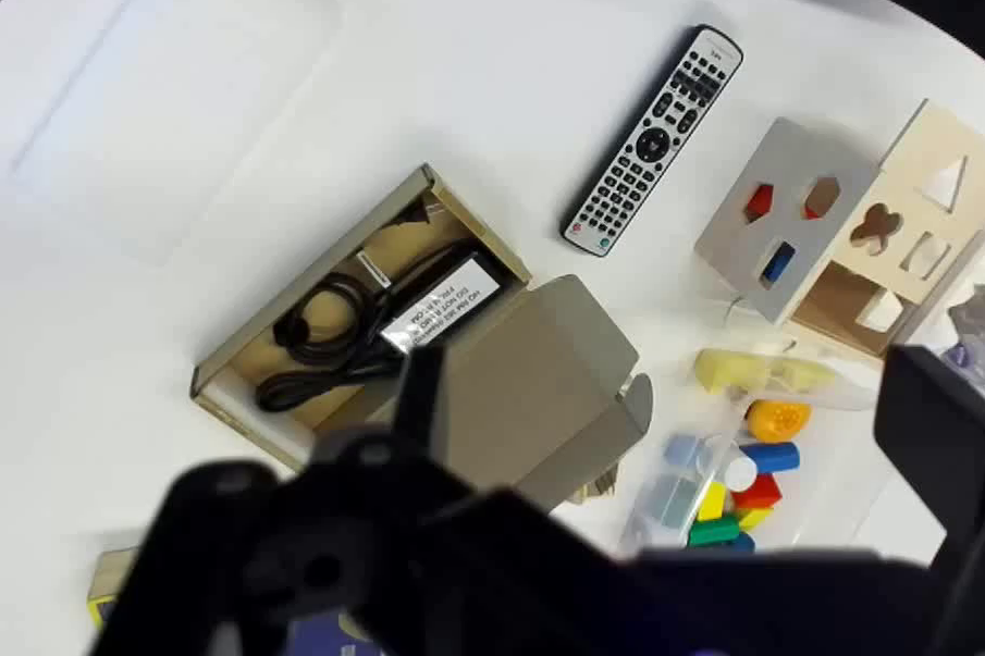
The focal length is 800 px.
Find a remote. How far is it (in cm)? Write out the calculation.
Location: (700, 71)
Endpoints: (579, 247), (724, 35)
Apparent size = sqrt((724 - 579)^2 + (247 - 35)^2) = 257 px
True size: about 20.4 cm
Distance from the camera = focal length * true size / apparent size = 800 * 20.4 / 257 = 63.5 cm
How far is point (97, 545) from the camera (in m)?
0.731
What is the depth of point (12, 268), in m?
0.601
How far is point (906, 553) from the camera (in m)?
1.025
